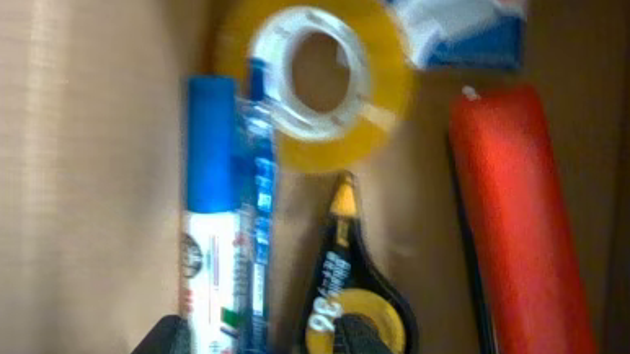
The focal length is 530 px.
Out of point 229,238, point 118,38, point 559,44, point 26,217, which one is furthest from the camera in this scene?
point 559,44

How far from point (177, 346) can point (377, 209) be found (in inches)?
4.12

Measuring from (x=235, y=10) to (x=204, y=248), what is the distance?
2.72 inches

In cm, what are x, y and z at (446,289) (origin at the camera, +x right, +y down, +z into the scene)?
(4.2, 3.6, 17.7)

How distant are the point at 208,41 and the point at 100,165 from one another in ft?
0.252

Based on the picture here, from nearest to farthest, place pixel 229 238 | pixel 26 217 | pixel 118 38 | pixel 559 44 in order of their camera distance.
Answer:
pixel 26 217, pixel 118 38, pixel 229 238, pixel 559 44

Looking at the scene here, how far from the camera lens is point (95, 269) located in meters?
0.099

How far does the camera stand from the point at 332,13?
144 millimetres

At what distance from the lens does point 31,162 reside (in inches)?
3.09

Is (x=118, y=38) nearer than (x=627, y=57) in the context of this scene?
Yes

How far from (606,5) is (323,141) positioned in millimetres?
98

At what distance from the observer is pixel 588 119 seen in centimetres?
17.1

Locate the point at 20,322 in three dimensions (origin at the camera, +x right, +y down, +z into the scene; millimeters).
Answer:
(-47, 23, 80)

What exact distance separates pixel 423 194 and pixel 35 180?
123 mm

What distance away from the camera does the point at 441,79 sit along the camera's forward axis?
0.555ft

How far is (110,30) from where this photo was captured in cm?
9.6

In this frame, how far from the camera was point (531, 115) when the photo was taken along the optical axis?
0.461 ft

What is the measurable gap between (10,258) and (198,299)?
0.077 metres

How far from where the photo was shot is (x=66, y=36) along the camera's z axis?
0.266 feet

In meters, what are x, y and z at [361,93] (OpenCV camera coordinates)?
(0.013, -0.023, 0.149)

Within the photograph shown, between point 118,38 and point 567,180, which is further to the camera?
point 567,180

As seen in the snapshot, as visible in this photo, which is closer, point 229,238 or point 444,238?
point 229,238

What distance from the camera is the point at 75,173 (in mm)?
88
